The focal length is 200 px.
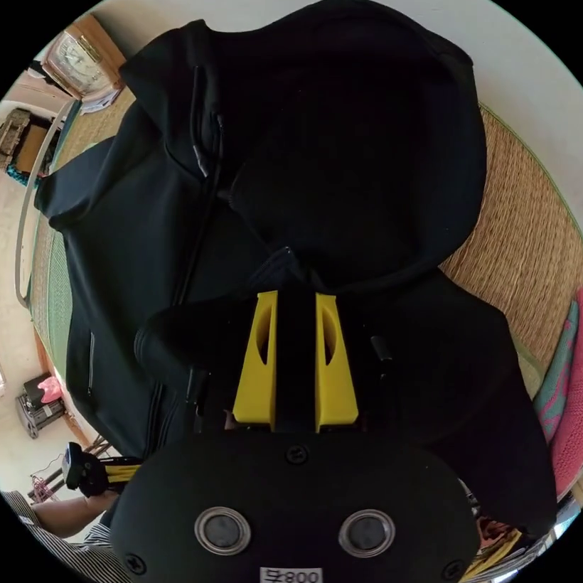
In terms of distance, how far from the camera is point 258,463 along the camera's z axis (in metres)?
0.04

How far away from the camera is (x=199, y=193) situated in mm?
161

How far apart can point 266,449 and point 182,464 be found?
0.97 inches

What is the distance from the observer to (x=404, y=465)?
0.118 feet

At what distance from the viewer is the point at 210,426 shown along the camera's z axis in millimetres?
53

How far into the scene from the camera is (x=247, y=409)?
5.9cm

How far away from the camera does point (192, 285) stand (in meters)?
0.17

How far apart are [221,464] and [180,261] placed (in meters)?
0.17

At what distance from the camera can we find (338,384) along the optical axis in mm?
67

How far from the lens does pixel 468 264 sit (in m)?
0.15

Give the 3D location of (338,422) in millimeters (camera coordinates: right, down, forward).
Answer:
(16, 43, 56)

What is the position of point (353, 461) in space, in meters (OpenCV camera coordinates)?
(0.016, 0.045, 0.040)

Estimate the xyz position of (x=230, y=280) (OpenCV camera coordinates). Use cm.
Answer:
(-5.1, -0.9, 16.2)

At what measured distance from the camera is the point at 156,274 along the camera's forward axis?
17.9 centimetres
